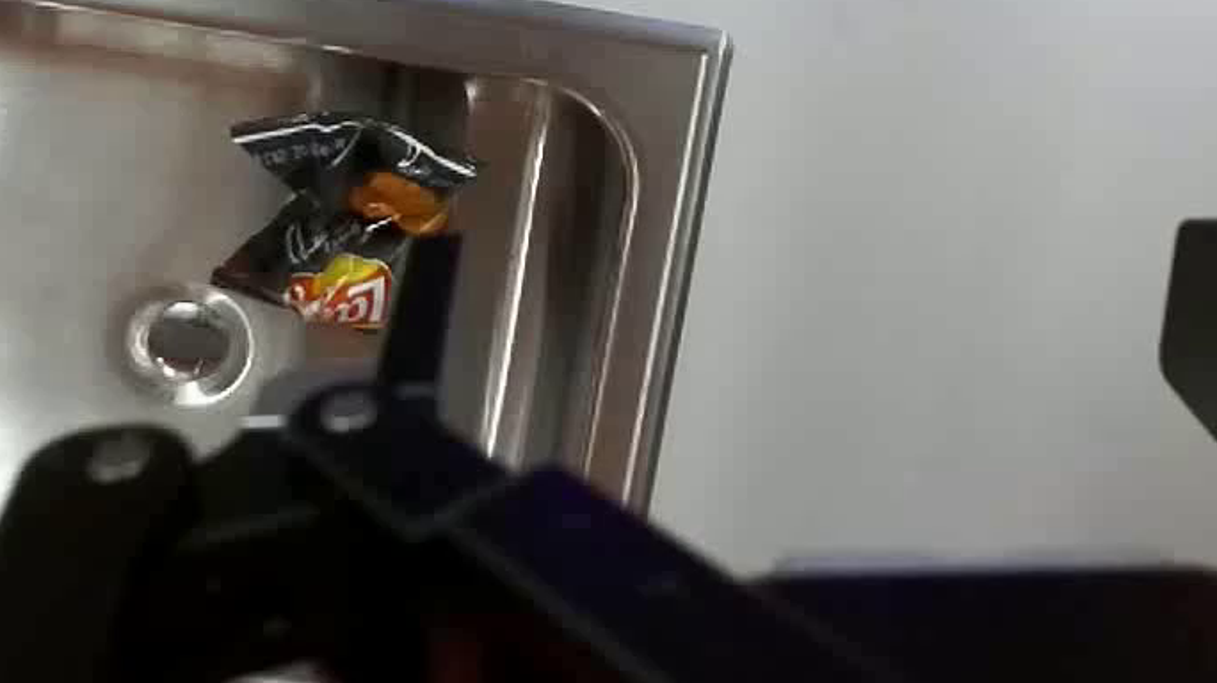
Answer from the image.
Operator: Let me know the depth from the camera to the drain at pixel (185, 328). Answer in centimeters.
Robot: 67.8 cm
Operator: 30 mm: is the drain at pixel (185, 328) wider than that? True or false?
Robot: True
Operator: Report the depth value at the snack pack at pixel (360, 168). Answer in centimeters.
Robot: 63.5 cm
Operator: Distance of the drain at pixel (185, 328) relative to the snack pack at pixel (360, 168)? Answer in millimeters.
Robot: 135 mm
